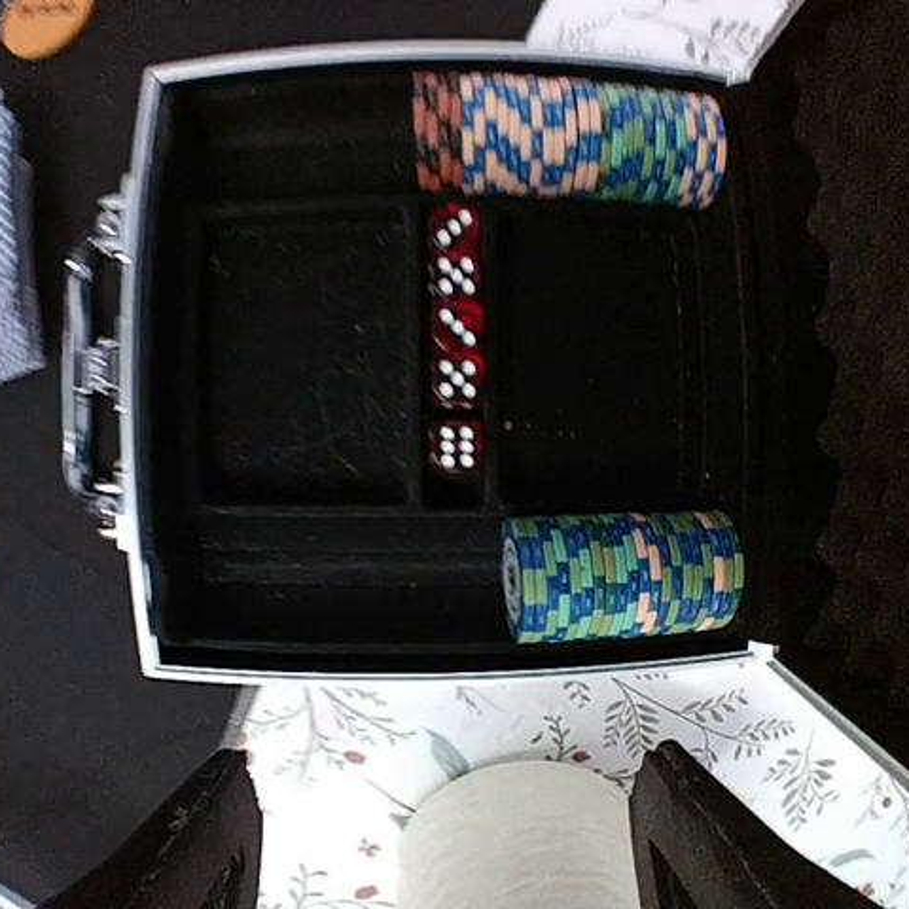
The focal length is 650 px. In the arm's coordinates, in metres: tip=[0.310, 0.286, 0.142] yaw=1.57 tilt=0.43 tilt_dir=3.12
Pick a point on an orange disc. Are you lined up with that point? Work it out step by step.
Orange disc: at (36, 27)
Spot straight below the gripper: (439, 606)
Error right in the picture: about -0.173 m
Error up in the picture: about 0.242 m
Picture right, in the arm's axes = (cos(yaw), sin(yaw)) = (cos(1.57), sin(1.57)) = (0.001, 1.000)
Picture up, in the arm's axes = (-sin(yaw), cos(yaw)) = (-1.000, 0.001)
Move = error right * picture right + error up * picture up = -0.173 * (0.001, 1.000) + 0.242 * (-1.000, 0.001) = (-0.242, -0.173) m
Target = tip + move = (0.310, 0.286) + (-0.242, -0.173) = (0.068, 0.113) m
Length of the move = sqrt((-0.242)^2 + (-0.173)^2) = 0.297 m
Lined up (within 0.02 m)? 0.297 >= 0.02, so no
